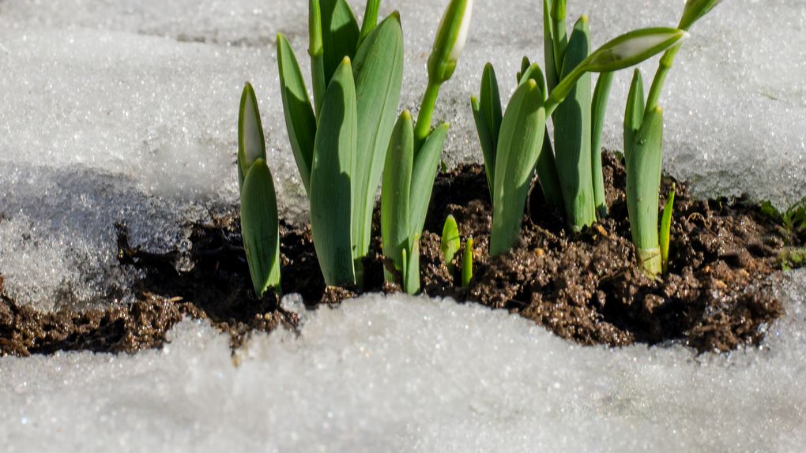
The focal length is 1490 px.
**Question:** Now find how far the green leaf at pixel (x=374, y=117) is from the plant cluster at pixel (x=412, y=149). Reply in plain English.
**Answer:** Roughly 12 millimeters.

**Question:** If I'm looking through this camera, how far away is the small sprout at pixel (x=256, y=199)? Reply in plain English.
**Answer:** Its depth is about 316 millimeters.

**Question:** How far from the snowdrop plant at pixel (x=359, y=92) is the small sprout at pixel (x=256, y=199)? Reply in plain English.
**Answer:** I'd say 32 millimeters.

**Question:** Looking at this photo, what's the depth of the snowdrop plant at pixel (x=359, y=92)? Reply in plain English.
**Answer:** Depth: 311 millimeters.

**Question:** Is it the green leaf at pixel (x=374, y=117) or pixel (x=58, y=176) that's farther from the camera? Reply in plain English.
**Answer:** Pixel (x=58, y=176) sits farther back.

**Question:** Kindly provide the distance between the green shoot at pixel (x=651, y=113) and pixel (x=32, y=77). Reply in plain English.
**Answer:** Straight line: 196 millimeters.

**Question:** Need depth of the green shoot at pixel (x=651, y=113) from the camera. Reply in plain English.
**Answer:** The camera is 329 millimeters from the green shoot at pixel (x=651, y=113).

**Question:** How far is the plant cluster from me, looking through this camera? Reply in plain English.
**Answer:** It's roughly 312 millimeters from the lens.

